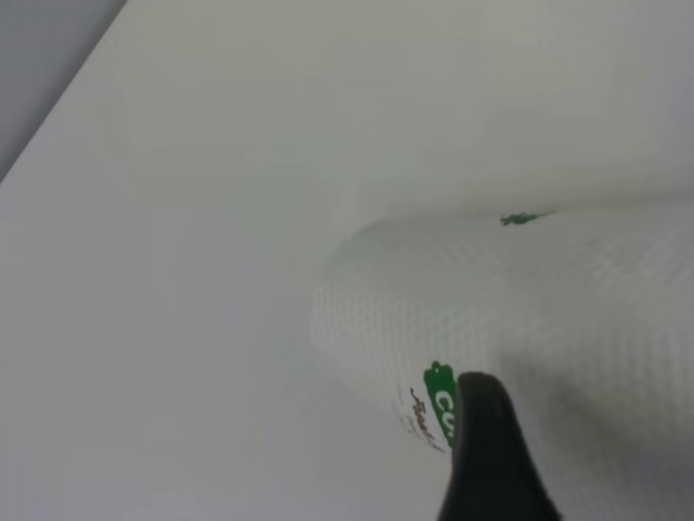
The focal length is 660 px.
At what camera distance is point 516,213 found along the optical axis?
239 millimetres

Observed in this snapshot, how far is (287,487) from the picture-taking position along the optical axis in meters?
0.302

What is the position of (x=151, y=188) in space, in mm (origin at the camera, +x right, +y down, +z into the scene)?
(-112, -44, 369)

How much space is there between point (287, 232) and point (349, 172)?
0.044 m

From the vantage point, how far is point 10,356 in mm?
463

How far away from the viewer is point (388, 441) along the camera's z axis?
270mm

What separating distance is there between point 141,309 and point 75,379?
0.079 metres

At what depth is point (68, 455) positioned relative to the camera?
1.352ft

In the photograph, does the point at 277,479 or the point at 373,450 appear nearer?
the point at 373,450

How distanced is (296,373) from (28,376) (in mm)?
239

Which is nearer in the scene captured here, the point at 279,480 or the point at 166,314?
the point at 279,480

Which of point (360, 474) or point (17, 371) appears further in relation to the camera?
point (17, 371)

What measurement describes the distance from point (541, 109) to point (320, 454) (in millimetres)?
169

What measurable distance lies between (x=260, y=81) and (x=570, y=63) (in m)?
0.151

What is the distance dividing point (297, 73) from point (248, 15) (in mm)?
48

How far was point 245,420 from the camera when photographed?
1.049ft

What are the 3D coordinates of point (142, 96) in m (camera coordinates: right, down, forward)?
(-0.120, -0.098, 0.379)

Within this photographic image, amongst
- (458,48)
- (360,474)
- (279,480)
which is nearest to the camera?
(458,48)

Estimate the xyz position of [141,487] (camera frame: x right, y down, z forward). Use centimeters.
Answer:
(-11.7, 12.1, 36.8)

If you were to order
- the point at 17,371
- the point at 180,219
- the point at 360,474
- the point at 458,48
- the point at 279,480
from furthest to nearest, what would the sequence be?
the point at 17,371 → the point at 180,219 → the point at 279,480 → the point at 360,474 → the point at 458,48

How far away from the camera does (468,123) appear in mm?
250

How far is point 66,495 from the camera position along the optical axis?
413 mm

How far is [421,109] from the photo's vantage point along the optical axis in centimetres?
26.3
